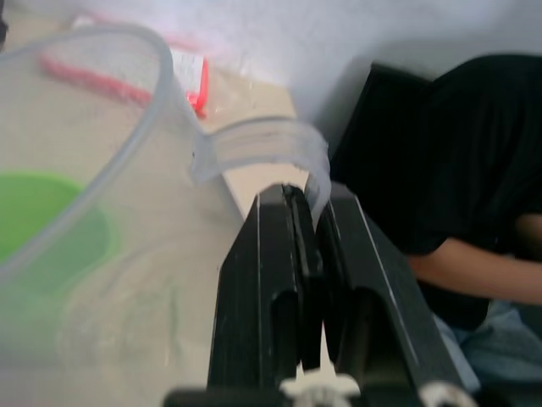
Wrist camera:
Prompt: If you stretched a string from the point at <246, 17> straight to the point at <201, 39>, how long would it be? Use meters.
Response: 0.092

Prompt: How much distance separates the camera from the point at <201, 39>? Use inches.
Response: 24.1

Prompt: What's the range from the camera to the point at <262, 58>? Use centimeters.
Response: 66.0

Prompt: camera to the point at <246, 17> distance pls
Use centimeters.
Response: 60.2

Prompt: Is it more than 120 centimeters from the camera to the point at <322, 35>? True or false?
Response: False.

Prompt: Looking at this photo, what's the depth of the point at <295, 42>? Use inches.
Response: 25.8

